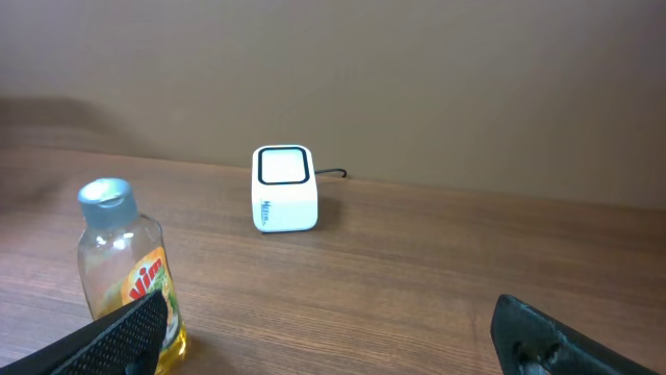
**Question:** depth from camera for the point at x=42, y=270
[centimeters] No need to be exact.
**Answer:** 39 centimetres

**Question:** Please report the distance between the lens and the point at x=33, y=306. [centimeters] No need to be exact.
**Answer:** 34 centimetres

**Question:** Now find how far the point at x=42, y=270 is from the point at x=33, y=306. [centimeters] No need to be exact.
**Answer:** 7 centimetres

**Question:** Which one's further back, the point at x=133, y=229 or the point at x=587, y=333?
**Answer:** the point at x=587, y=333

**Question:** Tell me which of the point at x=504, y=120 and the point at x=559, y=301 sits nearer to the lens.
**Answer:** the point at x=559, y=301

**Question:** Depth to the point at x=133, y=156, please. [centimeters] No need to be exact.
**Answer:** 73 centimetres

